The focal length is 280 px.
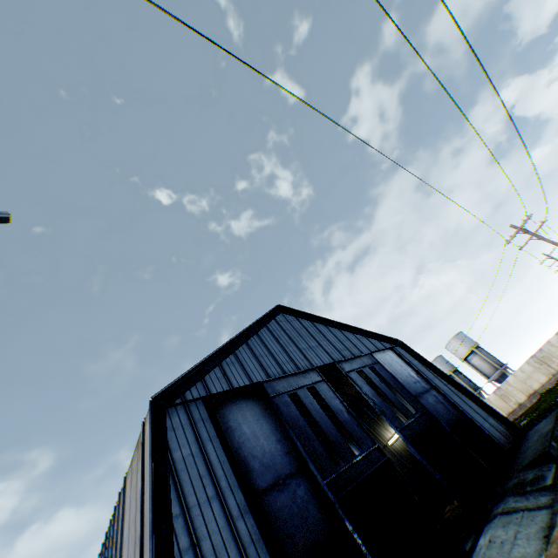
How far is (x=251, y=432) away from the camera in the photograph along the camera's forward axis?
43.7 feet

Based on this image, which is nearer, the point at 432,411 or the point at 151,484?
the point at 151,484

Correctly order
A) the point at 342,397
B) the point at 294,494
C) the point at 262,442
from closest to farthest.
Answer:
the point at 294,494 < the point at 262,442 < the point at 342,397

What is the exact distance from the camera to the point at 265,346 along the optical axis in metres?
18.4

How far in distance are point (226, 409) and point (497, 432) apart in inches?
829

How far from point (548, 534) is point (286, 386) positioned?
1151 cm

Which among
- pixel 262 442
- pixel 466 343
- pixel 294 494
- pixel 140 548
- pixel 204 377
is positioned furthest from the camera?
pixel 466 343

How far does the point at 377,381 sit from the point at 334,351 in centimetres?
362

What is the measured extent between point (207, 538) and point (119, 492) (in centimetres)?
858

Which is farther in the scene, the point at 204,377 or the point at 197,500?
the point at 204,377

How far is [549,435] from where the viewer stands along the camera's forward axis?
55.1 ft

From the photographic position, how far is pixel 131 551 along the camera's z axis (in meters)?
10.4

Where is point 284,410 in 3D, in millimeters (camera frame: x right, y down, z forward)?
(292, 6772, 14398)

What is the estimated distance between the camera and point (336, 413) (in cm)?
1568

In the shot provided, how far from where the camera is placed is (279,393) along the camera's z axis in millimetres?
15109

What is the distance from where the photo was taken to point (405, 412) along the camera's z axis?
18.3 metres

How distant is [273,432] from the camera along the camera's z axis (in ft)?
45.3

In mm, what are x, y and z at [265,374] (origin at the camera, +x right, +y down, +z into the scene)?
(-786, 5555, 16234)

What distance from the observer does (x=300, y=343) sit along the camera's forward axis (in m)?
20.4

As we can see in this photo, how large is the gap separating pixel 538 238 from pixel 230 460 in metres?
22.9

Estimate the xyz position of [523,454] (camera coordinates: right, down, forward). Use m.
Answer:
(15.57, 11.19, 17.77)

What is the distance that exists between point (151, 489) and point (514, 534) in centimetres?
1422

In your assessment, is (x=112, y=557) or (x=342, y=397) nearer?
(x=112, y=557)
